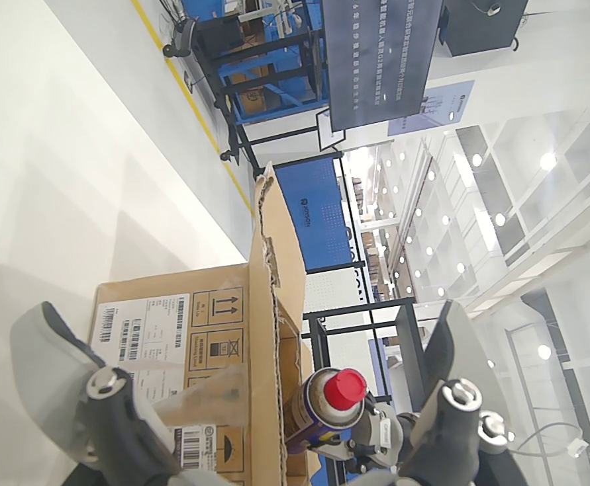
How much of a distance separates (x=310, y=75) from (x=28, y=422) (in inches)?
119.14

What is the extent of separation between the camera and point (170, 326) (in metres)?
0.269

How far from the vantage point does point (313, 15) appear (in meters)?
2.977

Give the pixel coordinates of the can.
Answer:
[335,400]

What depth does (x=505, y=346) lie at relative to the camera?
16.564 ft

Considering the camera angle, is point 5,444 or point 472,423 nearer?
point 472,423

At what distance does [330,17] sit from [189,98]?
111.0cm

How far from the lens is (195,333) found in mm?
262

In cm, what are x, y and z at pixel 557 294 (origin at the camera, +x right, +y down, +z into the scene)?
(388.7, 73.8, 453.0)

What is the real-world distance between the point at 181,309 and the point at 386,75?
2913mm

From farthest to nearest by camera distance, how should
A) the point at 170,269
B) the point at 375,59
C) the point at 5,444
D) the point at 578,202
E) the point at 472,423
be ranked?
the point at 578,202
the point at 375,59
the point at 170,269
the point at 5,444
the point at 472,423

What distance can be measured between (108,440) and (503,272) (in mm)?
5766

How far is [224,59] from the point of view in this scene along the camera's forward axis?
8.484 feet

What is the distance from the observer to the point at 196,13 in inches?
104.74

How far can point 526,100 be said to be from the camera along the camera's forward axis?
11.301 ft

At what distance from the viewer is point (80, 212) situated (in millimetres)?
301

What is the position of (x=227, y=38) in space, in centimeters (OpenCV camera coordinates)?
(-48.2, -145.8, 242.9)

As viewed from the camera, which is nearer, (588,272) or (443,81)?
(443,81)
